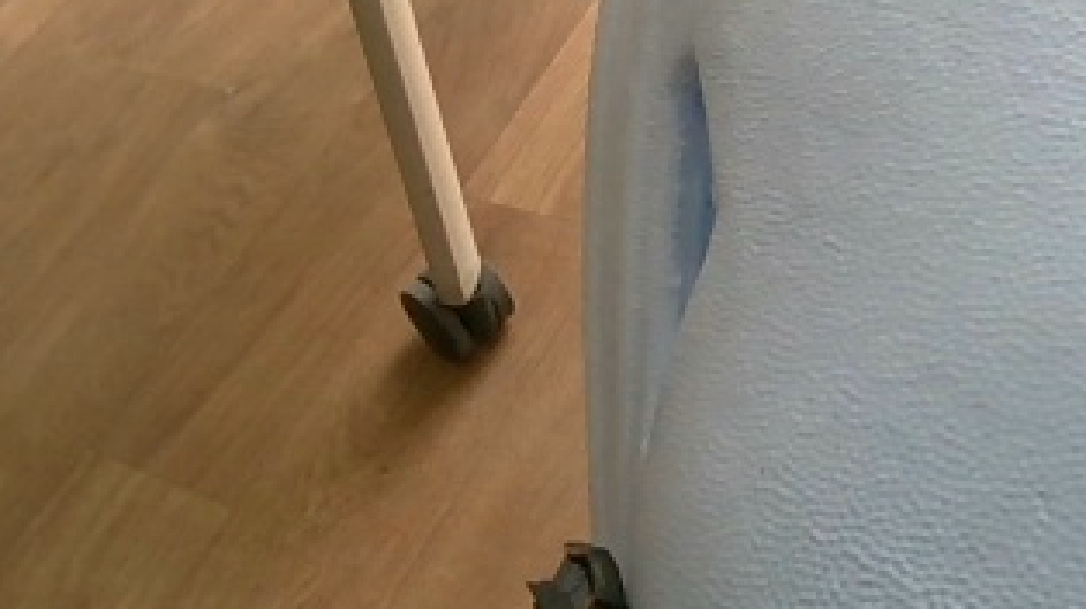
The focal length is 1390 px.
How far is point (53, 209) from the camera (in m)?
0.89
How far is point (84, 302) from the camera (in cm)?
82.7
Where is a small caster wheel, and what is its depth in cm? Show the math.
Location: (458, 333)
Endpoints: (420, 335), (500, 281)
Span in the image = √((500 − 420)² + (335 − 281)²) = 97 px
True span ≈ 5.1 cm
Distance from the camera = focal length × true span ÷ span in the image = 1390 × 5.1 ÷ 97 = 73.1 cm
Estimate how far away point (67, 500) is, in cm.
73.3
